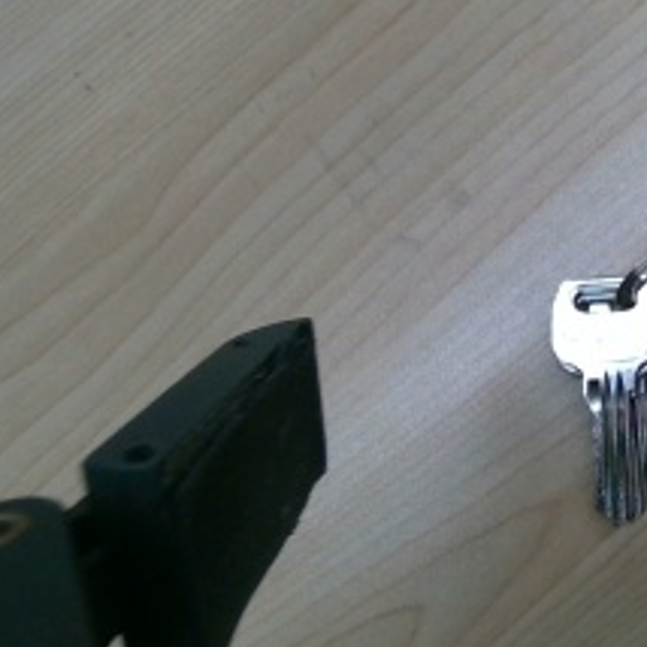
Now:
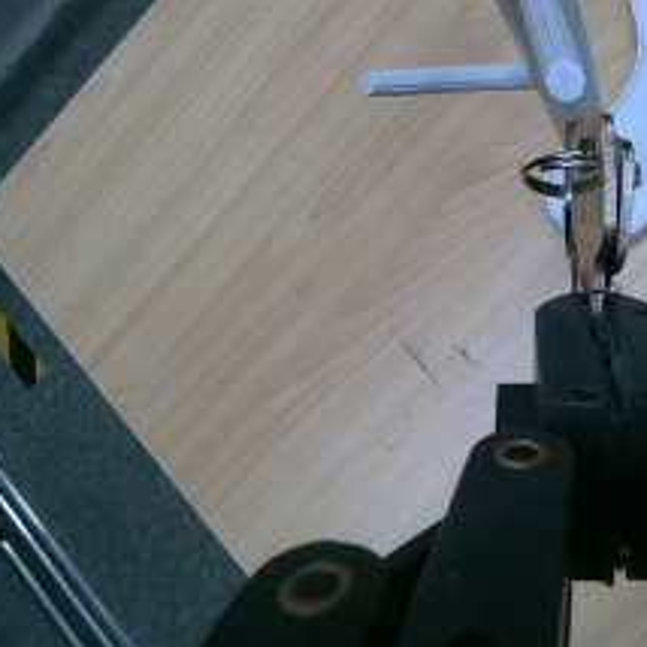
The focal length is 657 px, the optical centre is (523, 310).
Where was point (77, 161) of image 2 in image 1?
out of view
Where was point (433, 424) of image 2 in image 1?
[173, 49]
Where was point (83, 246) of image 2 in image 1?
out of view
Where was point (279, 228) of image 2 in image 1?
out of view
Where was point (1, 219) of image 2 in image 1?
out of view
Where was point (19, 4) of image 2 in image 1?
out of view
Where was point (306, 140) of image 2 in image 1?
out of view
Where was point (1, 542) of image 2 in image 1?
out of view
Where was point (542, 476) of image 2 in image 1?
on the gripper
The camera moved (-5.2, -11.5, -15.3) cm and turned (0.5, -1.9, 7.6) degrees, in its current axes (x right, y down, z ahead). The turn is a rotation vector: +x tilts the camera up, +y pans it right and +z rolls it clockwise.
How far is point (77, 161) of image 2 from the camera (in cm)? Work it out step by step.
Same point in image 1: out of view, so can't triangulate
Depth ≈ 40.0 cm
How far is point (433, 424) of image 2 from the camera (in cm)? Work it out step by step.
Same point in image 1: (173, 49)
Lens distortion: small
Without the rotation = (173, 49) rotated by (-0.5, 1.9, -7.6) degrees = (171, 106)
Parallax in y = 106 - 424 = -318 px
Pixels from centre = 106 - 310 = -204 px
Depth = (focal length · move down - pixels from centre · move ahead) / parallax = (657 · (-11.5) - (-204) · (-15.3)) / (-318) = (-7555.5 - 3121.2) / (-318) = -10676.7 / (-318) = 33.6 cm
